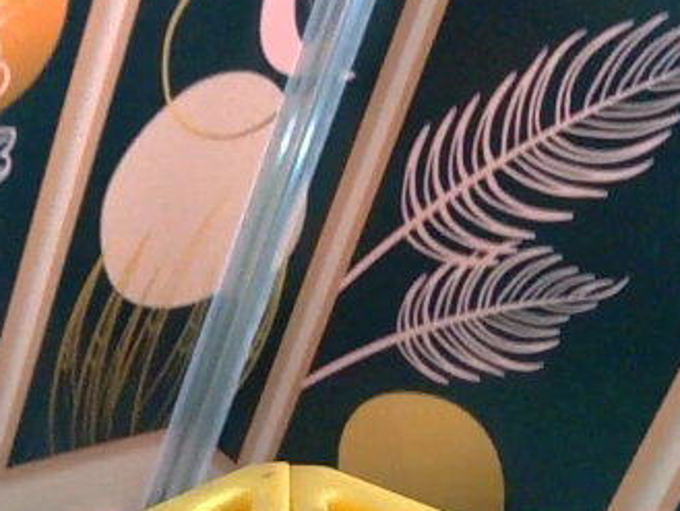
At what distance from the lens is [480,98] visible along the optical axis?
0.74 meters

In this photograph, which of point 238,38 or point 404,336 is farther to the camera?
point 404,336

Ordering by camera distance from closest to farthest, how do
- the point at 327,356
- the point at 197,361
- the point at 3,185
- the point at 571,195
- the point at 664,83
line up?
1. the point at 3,185
2. the point at 664,83
3. the point at 571,195
4. the point at 327,356
5. the point at 197,361

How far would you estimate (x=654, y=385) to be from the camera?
67.0cm

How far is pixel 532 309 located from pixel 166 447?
456mm

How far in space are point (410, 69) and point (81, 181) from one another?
32.4 centimetres

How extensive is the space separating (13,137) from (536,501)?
529 millimetres

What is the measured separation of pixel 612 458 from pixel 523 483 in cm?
8.3

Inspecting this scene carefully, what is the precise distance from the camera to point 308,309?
860mm

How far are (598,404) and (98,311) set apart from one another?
44.6cm

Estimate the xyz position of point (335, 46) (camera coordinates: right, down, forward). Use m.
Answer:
(-0.005, -0.205, 0.797)

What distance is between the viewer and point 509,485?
0.74m

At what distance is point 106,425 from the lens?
2.762 feet

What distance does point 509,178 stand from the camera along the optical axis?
0.73m

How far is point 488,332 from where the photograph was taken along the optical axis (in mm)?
748

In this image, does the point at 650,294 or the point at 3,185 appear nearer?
the point at 3,185

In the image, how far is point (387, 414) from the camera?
81.2 cm

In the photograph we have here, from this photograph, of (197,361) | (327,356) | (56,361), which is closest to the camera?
(56,361)

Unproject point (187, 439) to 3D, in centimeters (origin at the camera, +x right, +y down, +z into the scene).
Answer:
(-17.5, 20.8, 93.0)

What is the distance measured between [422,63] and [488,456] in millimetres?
363

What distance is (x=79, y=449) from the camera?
2.709 ft

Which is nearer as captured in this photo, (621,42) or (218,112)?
(621,42)

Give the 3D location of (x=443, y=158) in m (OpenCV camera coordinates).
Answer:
(0.094, -0.090, 0.763)
